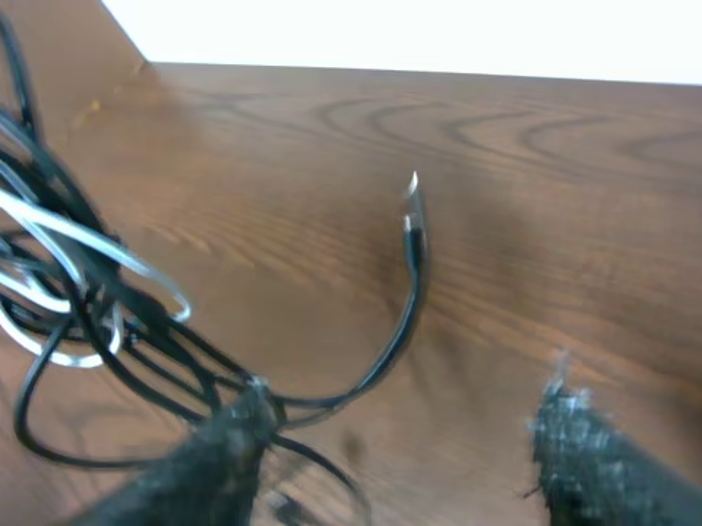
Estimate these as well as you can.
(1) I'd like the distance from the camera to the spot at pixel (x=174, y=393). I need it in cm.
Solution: 48.0
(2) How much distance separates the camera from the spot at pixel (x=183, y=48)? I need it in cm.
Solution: 89.0
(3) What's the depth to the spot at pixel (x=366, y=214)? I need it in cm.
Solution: 52.8
